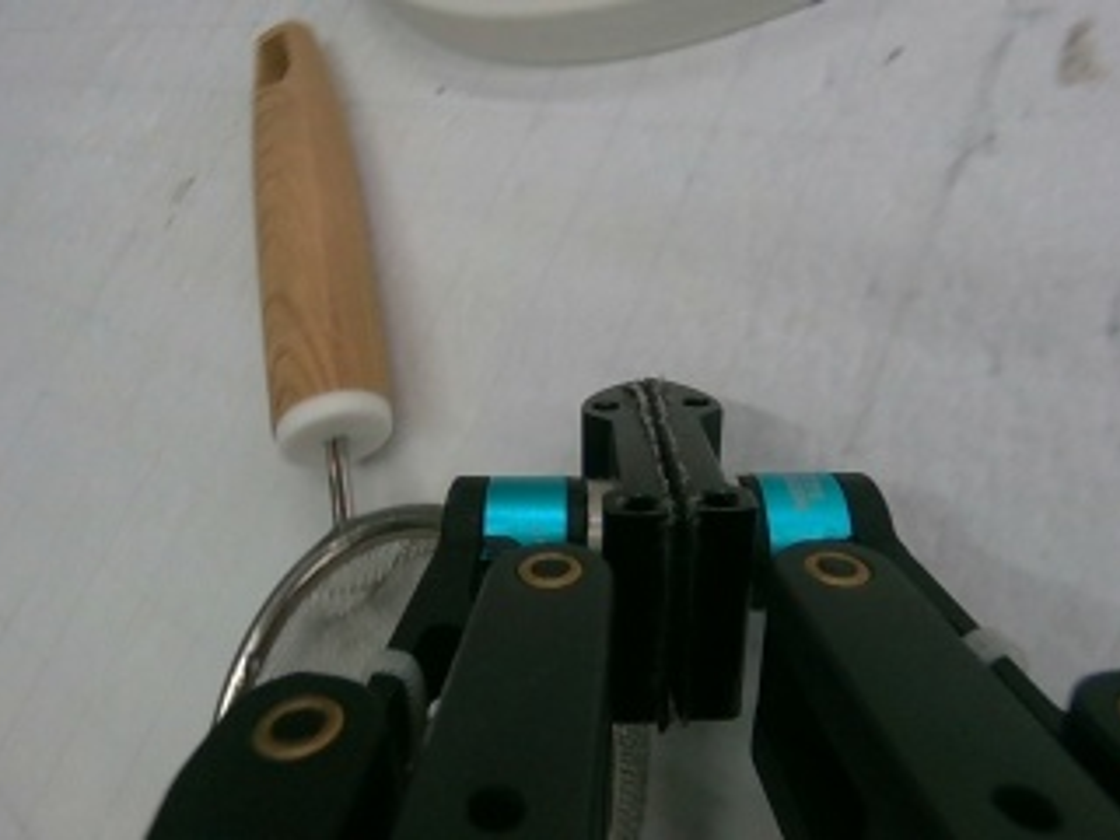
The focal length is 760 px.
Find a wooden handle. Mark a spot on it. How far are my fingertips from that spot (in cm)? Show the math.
Where the fingertips would meet: pixel (625, 477), depth ≈ 11.2 cm
Wooden handle: pixel (323, 313), depth ≈ 13.9 cm
Ahead = object depth - fingertip depth = 13.9 - 11.2 = 2.7 cm
Right of the fingertips ≈ -5.3 cm
Down from the fingertips ≈ -2.8 cm
Total distance = sqrt(ahead^2 + right^2 + down^2) = sqrt(2.7^2 + (-5.3)^2 + (-2.8)^2) = 6.6 cm
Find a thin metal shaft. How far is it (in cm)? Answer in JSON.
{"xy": [337, 463], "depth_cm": 13.1}
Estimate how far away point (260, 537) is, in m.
0.143
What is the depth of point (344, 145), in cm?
16.5
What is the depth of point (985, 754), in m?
0.049
